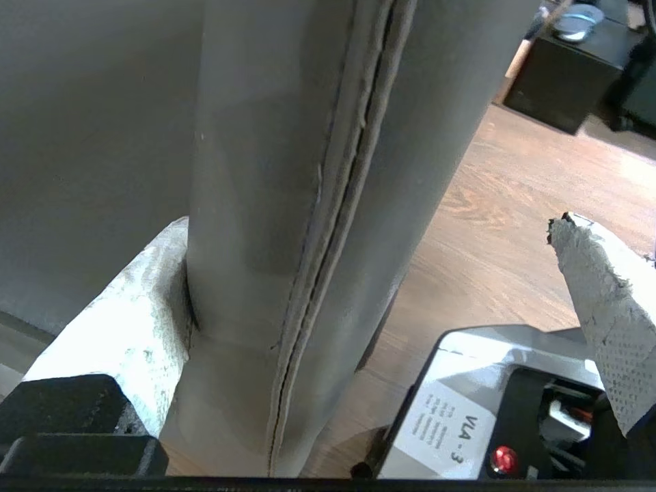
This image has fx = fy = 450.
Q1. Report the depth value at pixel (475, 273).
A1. 105.9 cm.

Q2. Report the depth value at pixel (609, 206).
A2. 123.2 cm.

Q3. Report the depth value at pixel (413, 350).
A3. 89.0 cm.

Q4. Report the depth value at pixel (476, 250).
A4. 111.2 cm.

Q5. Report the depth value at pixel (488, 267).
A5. 107.1 cm.

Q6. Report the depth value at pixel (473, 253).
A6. 110.3 cm.

